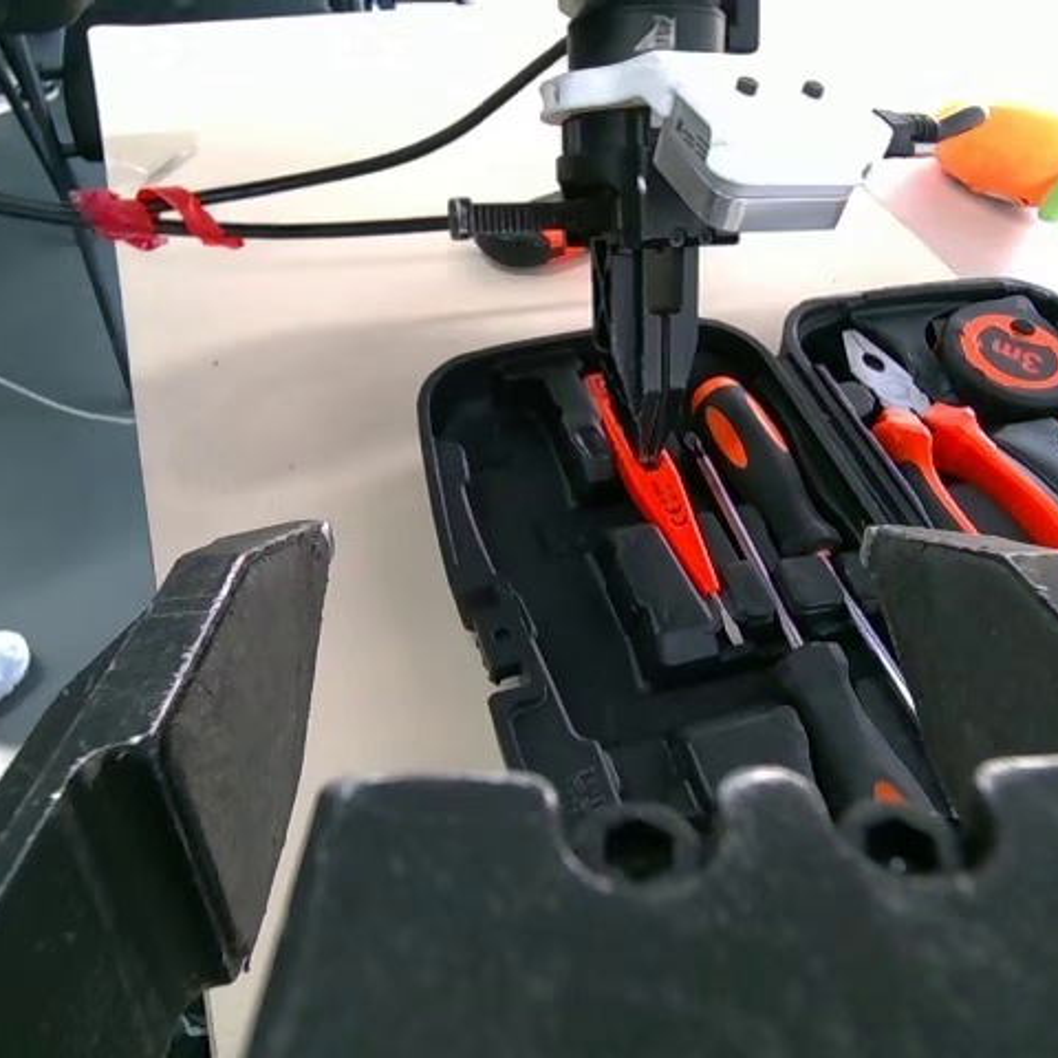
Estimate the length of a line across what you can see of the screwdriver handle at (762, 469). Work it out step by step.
True size ≈ 2.2 cm
Edges: (733, 485), (789, 455)
Size in the image = sqrt((789 - 733)^2 + (485 - 455)^2) = 64 px
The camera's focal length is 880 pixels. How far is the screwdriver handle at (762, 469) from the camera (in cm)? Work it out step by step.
Depth = focal length * true size / size in the image = 880 * 2.2 / 64 = 30.3 cm
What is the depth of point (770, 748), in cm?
23.5
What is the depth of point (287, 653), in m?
0.085
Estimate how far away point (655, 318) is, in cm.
27.1
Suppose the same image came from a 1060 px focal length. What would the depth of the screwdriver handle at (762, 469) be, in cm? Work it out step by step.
Depth = focal length * true size / size in the image = 1060 * 2.2 / 64 = 36.4 cm
